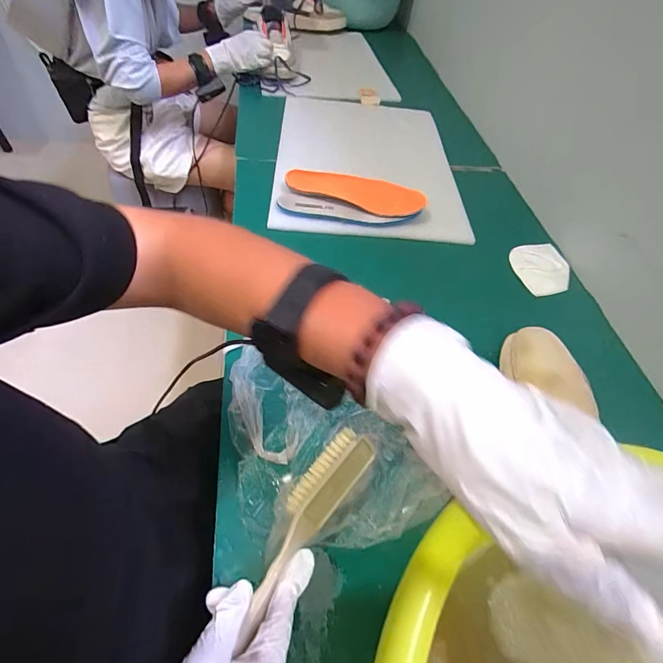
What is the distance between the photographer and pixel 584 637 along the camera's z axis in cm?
29.9

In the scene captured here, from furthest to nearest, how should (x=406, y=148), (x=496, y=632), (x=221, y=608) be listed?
(x=406, y=148), (x=496, y=632), (x=221, y=608)

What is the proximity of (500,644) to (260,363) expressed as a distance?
0.360 m

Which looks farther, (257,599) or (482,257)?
(482,257)

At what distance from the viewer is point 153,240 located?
245 mm

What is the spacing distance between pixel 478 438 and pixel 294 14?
1.478 m

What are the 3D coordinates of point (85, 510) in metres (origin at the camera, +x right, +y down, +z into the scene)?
(-0.199, 0.145, 0.296)

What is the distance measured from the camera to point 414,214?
2.180 ft

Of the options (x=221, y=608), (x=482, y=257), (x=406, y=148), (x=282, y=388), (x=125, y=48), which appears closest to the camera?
(x=221, y=608)

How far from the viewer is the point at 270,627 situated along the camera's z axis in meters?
0.263

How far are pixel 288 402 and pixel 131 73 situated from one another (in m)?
0.836

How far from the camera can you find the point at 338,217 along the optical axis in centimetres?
65.2

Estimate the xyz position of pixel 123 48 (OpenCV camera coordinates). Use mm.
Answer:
(-430, -585, 758)

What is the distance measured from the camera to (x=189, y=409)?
1.898 ft

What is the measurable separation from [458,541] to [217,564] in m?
0.241

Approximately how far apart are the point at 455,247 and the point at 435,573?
563 millimetres

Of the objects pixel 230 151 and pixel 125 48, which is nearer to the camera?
pixel 125 48

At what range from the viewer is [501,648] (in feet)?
0.959

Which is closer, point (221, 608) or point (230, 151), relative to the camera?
point (221, 608)

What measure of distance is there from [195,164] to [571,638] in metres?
1.152

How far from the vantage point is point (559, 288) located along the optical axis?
0.628 metres

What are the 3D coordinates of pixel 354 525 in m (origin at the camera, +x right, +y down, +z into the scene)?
(0.023, 0.199, 0.375)

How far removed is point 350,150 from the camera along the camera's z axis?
1.165 meters
